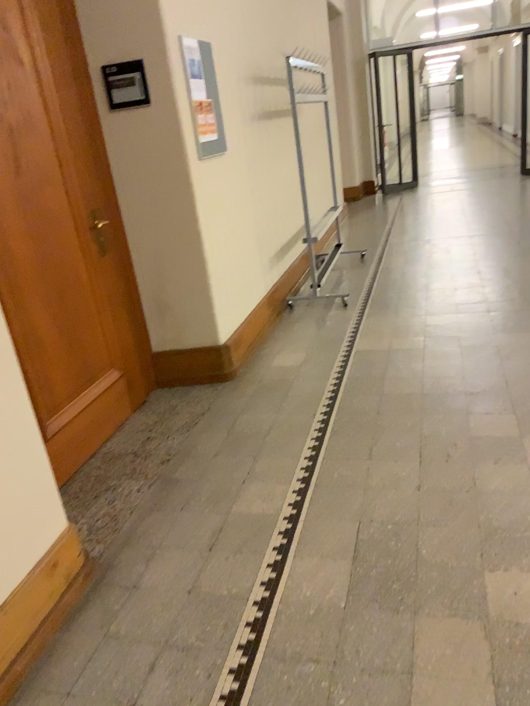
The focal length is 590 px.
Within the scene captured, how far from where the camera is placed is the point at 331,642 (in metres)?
1.64

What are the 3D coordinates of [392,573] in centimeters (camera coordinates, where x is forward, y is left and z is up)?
(185, -40, -72)

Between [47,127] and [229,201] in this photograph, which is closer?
[47,127]

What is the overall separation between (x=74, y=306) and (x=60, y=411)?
0.49m

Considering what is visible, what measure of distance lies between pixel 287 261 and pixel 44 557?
3.41 meters

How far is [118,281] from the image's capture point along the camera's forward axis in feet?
10.3

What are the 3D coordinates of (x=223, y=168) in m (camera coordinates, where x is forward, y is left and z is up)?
(3.53, 0.24, 1.06)

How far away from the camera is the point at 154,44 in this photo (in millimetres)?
2846

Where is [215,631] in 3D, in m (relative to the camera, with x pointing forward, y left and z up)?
(1.73, 0.14, -0.84)

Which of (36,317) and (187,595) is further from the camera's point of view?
(36,317)

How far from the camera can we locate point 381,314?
13.6 ft

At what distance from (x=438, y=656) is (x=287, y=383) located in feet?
6.18

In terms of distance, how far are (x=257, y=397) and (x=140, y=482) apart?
0.87 metres

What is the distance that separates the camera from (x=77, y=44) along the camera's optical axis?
9.38 ft

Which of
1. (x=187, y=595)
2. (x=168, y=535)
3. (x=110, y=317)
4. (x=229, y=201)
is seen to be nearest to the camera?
(x=187, y=595)

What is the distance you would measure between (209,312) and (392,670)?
2.18 meters

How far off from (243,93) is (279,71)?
0.86m

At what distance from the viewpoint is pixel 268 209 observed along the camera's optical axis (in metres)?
4.45

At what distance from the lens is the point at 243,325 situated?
383 centimetres

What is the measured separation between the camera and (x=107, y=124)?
302 cm

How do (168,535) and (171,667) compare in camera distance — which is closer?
(171,667)

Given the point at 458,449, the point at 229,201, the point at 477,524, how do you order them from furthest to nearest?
the point at 229,201 → the point at 458,449 → the point at 477,524

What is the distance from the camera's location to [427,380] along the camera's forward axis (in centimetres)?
309
